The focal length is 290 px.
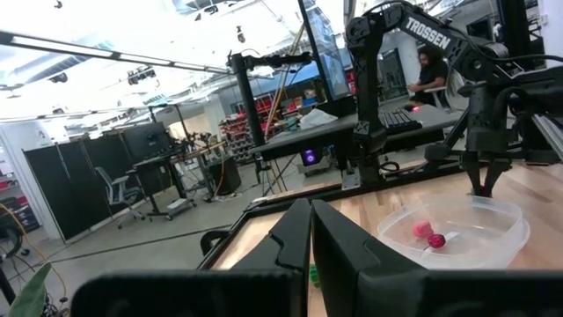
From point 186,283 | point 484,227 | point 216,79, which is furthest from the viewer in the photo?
point 216,79

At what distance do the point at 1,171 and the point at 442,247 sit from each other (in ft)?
19.078

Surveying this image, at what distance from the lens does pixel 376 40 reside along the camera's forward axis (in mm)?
617

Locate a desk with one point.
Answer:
(437,115)

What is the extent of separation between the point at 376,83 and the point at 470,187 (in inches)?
12.10

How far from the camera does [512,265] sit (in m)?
0.354

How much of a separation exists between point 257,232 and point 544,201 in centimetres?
58.4

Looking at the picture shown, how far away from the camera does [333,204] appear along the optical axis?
75.2 cm

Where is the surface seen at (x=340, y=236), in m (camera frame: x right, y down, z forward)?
(0.015, 0.019, 0.074)

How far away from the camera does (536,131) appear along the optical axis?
23.63 inches

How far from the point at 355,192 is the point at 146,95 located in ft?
17.272

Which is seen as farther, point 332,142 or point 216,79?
point 216,79

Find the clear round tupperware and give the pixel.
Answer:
[457,236]

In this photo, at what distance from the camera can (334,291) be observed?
73mm

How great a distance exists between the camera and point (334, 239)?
72 millimetres

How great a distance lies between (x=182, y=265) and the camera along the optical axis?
2.502 m

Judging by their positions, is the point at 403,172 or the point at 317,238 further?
the point at 403,172

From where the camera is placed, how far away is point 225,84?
5204 millimetres

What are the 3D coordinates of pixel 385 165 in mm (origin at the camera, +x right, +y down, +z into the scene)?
(284, 14, 794)
